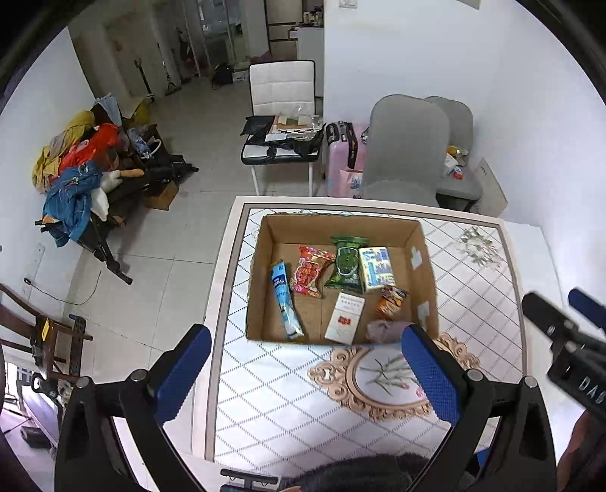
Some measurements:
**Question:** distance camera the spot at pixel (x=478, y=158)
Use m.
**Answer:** ~1.04 meters

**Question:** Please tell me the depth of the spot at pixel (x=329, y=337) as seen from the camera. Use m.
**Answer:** ~0.44 meters

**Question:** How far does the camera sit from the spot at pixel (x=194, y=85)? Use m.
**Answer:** ~3.02 meters

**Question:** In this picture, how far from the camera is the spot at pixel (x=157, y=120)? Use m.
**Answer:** ~2.45 meters

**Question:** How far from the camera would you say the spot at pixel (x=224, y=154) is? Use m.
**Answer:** ~1.87 meters

